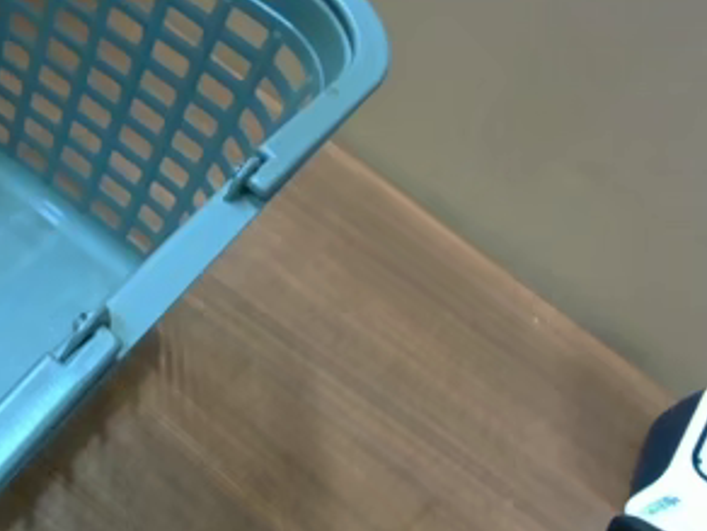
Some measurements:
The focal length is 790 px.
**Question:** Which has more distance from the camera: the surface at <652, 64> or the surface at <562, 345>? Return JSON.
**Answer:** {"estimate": "surface at <562, 345>"}

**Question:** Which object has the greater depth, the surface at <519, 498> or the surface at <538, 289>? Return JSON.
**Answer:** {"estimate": "surface at <538, 289>"}

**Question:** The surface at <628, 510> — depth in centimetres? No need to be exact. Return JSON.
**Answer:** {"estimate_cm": 67}

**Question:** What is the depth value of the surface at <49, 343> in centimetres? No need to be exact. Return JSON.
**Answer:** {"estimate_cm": 50}

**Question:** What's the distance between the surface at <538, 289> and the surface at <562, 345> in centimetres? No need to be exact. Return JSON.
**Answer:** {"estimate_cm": 6}

